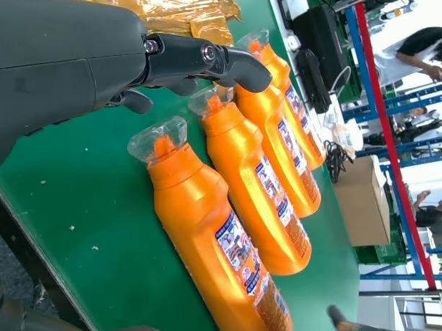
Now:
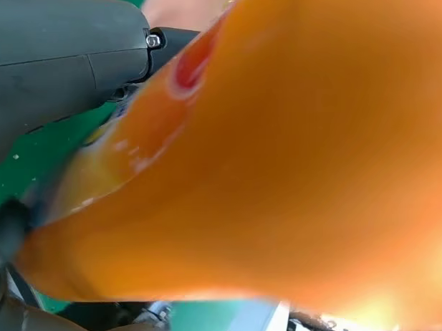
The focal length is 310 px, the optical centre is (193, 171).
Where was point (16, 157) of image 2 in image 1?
[74, 228]
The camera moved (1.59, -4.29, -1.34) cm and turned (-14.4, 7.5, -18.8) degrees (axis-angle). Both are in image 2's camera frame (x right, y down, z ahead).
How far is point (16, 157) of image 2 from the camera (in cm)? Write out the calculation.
In image 1: (74, 228)
Lens distortion: small
Without the rotation = (74, 228) rotated by (14.4, -7.5, 18.8) degrees = (25, 101)
Disparity in y = 101 − 157 = -56 px
Pixels from centre = 101 − 171 = -70 px
Depth = (focal length × move down − pixels from centre × move ahead) ÷ disparity = (310 × (-4.29) − (-70) × (-1.34)) ÷ (-56) = (-1329.9 − 93.8) ÷ (-56) = -1423.7 ÷ (-56) = 25.4 cm
